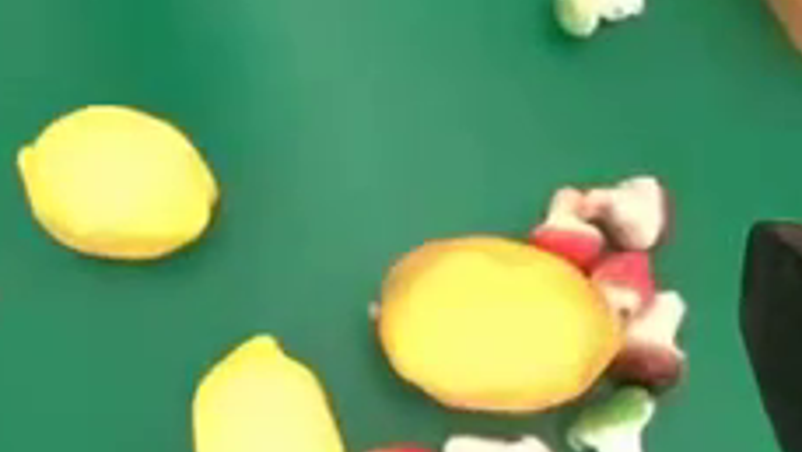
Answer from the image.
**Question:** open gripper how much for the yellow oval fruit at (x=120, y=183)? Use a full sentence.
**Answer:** To grasp the yellow oval fruit at (x=120, y=183), the gripper must open about 6.7 cm.

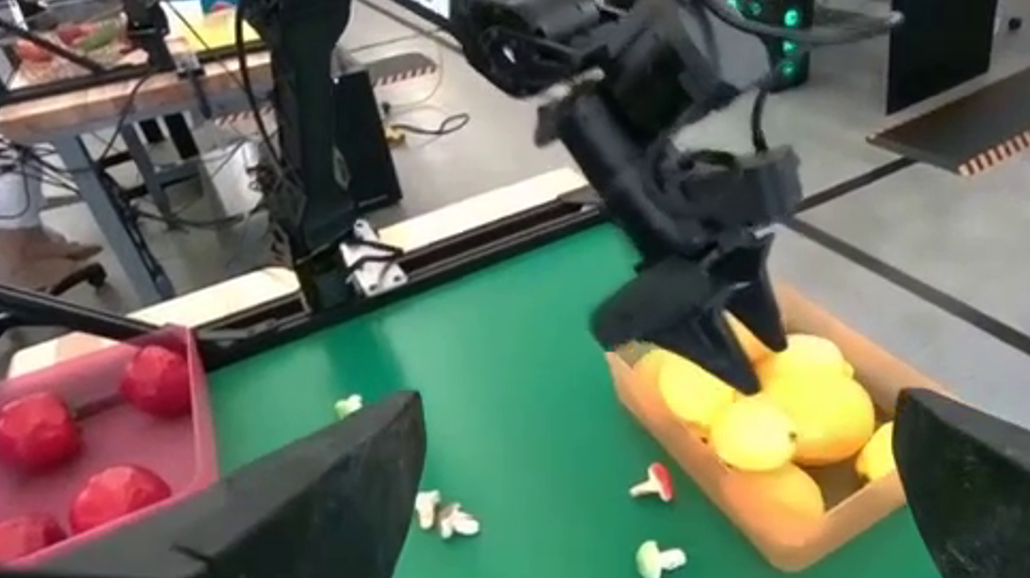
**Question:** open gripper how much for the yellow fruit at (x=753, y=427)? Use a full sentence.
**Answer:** To grasp the yellow fruit at (x=753, y=427), the gripper must open about 5.6 cm.

